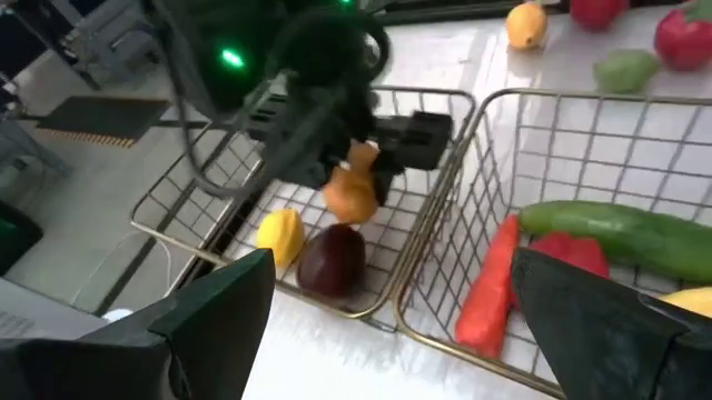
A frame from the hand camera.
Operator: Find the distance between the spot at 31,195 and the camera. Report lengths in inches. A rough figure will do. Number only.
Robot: 98
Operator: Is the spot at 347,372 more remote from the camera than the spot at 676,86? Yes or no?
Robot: no
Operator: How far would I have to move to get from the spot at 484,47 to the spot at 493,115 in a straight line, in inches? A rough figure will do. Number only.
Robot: 6
